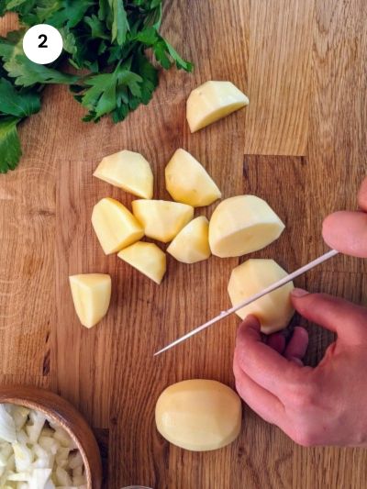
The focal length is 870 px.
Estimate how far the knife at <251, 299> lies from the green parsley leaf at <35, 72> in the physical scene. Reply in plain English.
The 3D distance between the green parsley leaf at <35, 72> and the knife at <251, 299> comes to 267 mm.
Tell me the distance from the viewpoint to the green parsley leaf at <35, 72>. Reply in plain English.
In camera coordinates, the green parsley leaf at <35, 72> has a depth of 747 mm.
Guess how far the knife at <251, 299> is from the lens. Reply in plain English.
In camera coordinates, the knife at <251, 299> has a depth of 716 mm.
